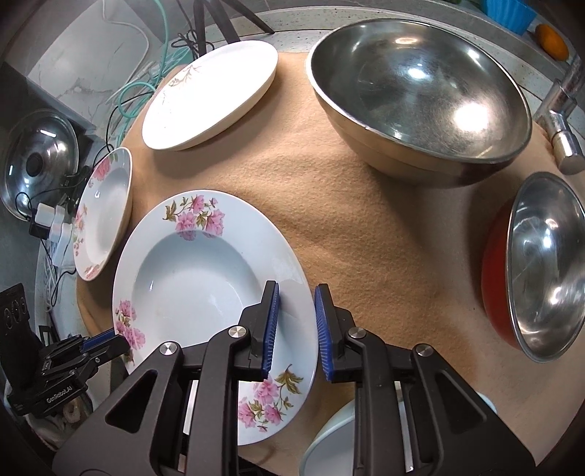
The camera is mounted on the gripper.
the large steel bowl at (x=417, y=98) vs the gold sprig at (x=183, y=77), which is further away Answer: the gold sprig
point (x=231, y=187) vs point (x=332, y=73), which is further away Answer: point (x=231, y=187)
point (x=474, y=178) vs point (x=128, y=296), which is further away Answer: point (x=128, y=296)
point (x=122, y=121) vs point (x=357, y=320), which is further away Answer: point (x=122, y=121)
